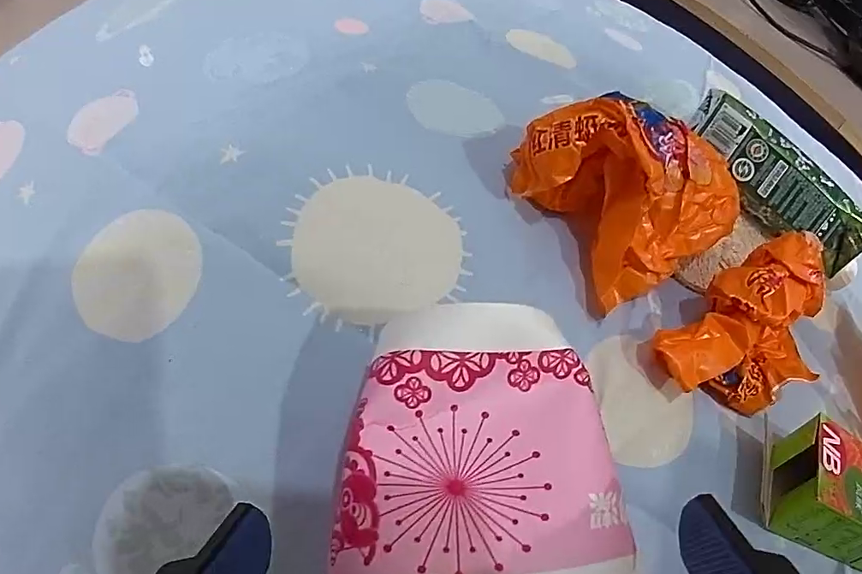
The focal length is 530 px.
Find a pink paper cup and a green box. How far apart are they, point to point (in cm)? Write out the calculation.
Pink paper cup: at (481, 535), depth ≈ 10.6 cm
Green box: at (786, 191), depth ≈ 23.2 cm
Offset in the image plane ≈ 20.4 cm
Depth offset = 23.2 − 10.6 = 12.6 cm
Total distance = √(offset in the image plane² + depth offset²) = √(20.4² + 12.6²) = 24.0 cm
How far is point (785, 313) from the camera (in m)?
0.181
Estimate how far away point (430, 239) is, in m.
0.190
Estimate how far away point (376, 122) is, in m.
0.212
